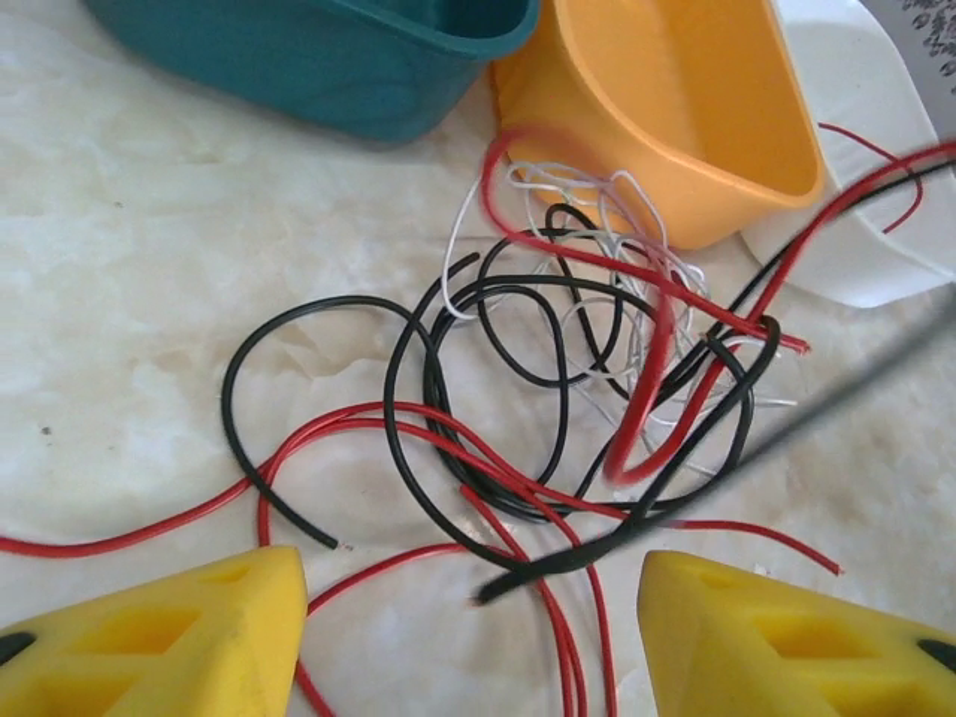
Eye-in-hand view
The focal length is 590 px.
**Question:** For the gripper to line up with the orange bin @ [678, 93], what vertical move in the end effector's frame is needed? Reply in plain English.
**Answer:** 6.4 cm up.

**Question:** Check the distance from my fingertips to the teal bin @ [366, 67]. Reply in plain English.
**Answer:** 16.7 cm, roughly.

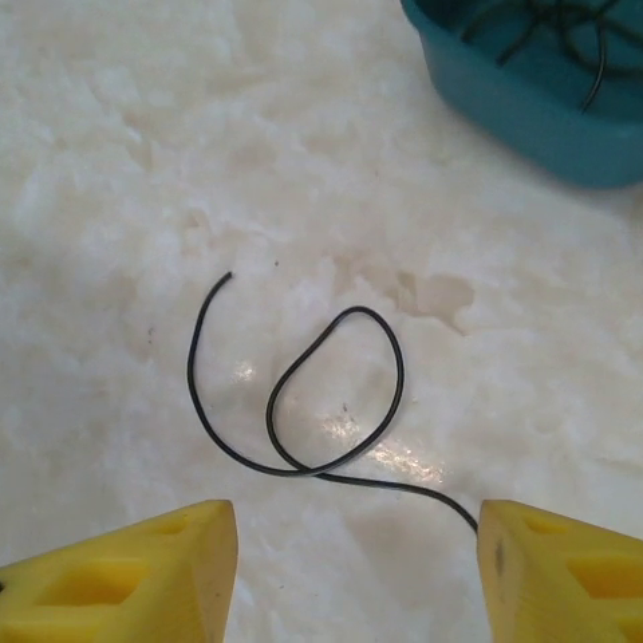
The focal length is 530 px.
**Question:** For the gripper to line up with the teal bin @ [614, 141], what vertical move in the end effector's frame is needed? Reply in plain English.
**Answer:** 4.9 cm up.

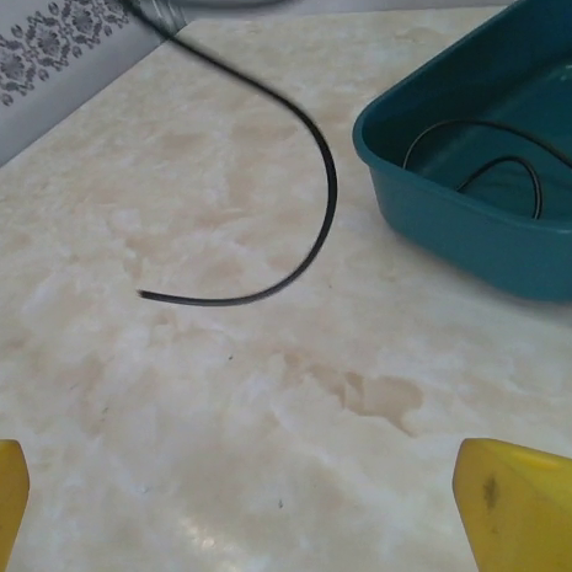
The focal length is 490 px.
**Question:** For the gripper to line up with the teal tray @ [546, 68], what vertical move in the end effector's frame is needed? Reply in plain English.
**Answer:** 6.1 cm up.

